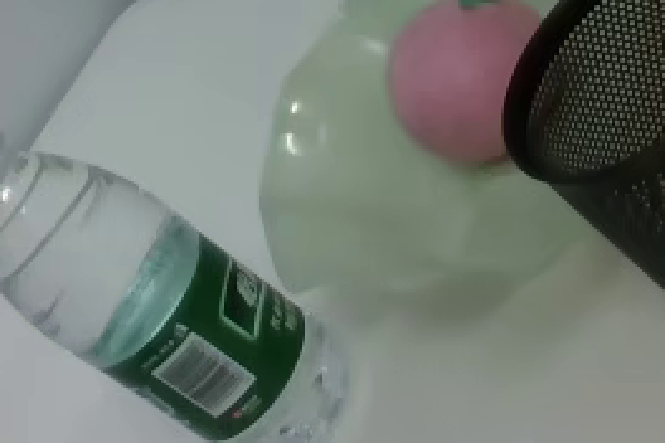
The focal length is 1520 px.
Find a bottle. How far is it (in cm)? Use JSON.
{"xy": [144, 305], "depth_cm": 51.3}
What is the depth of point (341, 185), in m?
0.596
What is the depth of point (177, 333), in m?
0.518
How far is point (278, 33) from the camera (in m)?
0.809
